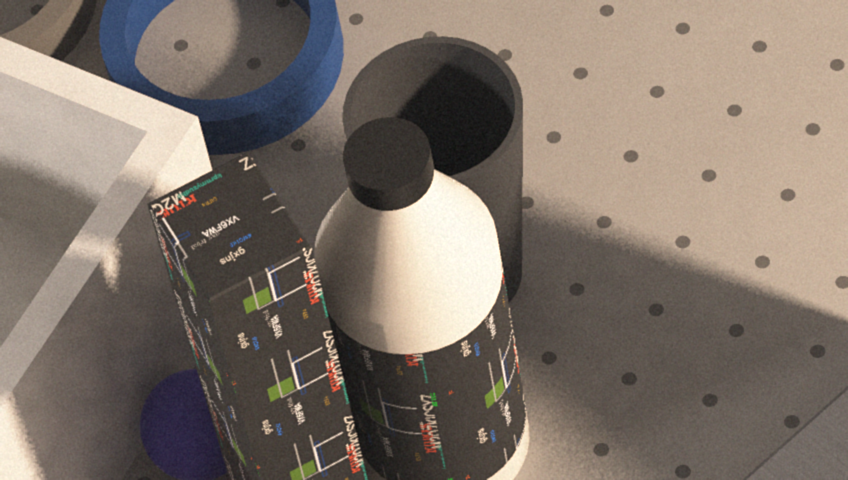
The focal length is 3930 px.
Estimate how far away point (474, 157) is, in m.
1.510
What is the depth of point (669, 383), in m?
1.501
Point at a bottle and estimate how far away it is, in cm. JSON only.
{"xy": [420, 315], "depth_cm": 136.6}
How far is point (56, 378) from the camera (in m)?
1.418
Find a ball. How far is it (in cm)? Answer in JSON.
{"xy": [181, 429], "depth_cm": 146.7}
